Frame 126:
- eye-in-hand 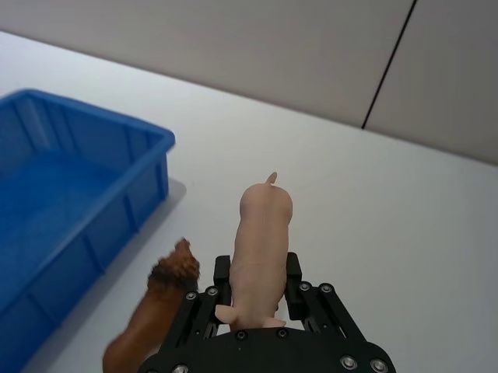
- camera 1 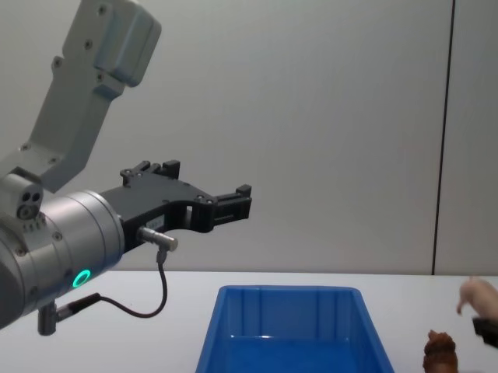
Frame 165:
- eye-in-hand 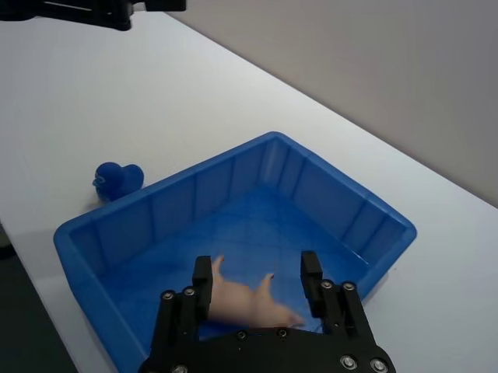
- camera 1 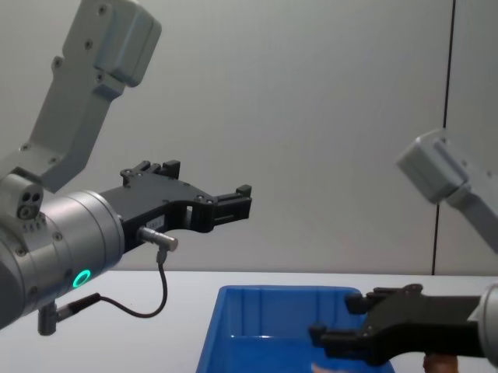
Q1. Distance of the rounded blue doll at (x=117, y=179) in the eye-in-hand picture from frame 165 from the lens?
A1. It's roughly 12.2 inches from the lens.

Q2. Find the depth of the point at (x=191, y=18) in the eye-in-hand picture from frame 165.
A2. Approximately 28.6 inches.

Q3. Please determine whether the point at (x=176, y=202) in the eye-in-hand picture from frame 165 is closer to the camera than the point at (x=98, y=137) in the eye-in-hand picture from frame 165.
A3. Yes

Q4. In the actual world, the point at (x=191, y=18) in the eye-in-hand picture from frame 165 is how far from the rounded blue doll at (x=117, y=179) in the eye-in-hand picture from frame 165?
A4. Somewhere around 22.6 inches.

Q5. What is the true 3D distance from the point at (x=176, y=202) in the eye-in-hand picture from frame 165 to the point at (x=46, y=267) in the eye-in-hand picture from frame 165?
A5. The distance is about 5.1 inches.

